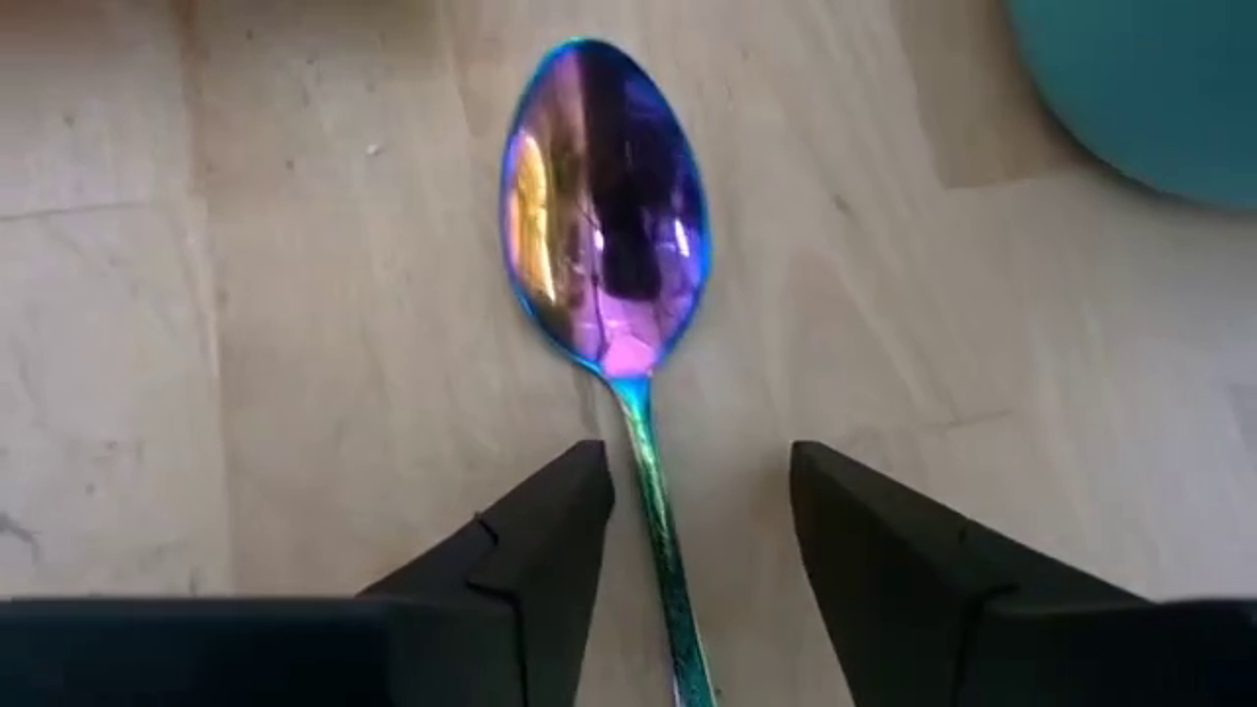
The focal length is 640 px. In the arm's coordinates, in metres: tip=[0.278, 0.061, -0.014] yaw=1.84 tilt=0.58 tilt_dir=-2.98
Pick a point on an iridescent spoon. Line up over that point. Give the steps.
Iridescent spoon: at (603, 215)
Where the gripper would land: (693, 464)
Error right in the image ≈ -0.016 m
Error up in the image ≈ 0.039 m
Image right, in the arm's axes = (cos(yaw), sin(yaw)) = (cos(1.84), sin(1.84)) = (-0.266, 0.964)
Image up, in the arm's axes = (-sin(yaw), cos(yaw)) = (-0.964, -0.266)
Move = error right × image right + error up × image up = -0.016 × (-0.266, 0.964) + 0.039 × (-0.964, -0.266) = (-0.033, -0.026) m
Target = tip + move = (0.278, 0.061) + (-0.033, -0.026) = (0.245, 0.035) m
Length of the move = √((-0.033)² + (-0.026)²) = 0.042 m
Lined up before the move (within 0.02 m)? 0.042 ≥ 0.02, so no
